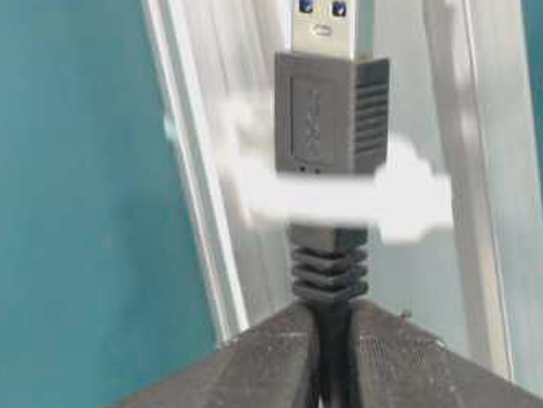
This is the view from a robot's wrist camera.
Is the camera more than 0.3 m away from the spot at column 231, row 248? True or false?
false
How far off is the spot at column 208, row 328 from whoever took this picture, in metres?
0.210
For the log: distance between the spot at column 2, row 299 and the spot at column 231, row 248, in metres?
0.046
